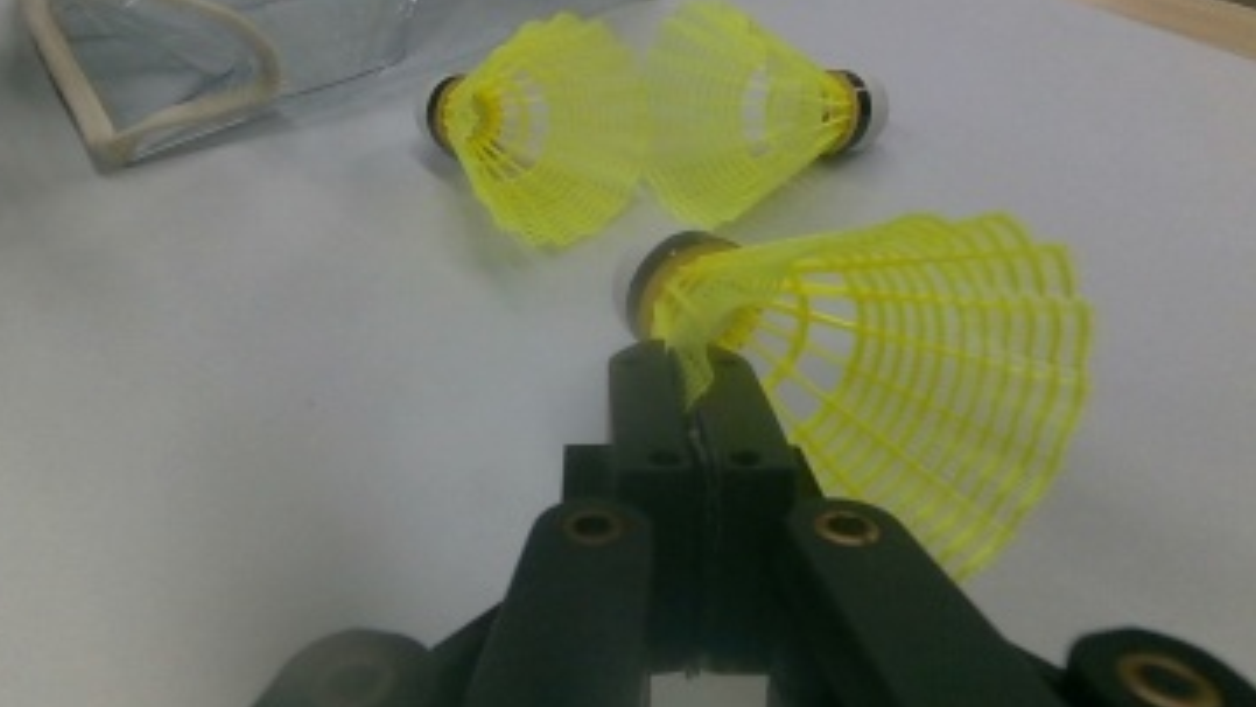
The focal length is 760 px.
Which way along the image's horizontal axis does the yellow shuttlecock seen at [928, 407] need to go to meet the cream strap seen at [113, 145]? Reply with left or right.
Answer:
Left.
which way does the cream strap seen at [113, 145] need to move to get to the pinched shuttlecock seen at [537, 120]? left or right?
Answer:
Right.
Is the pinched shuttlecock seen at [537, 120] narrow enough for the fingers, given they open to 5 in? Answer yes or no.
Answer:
Yes.
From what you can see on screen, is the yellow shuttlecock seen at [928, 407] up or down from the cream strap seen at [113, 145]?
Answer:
Down.
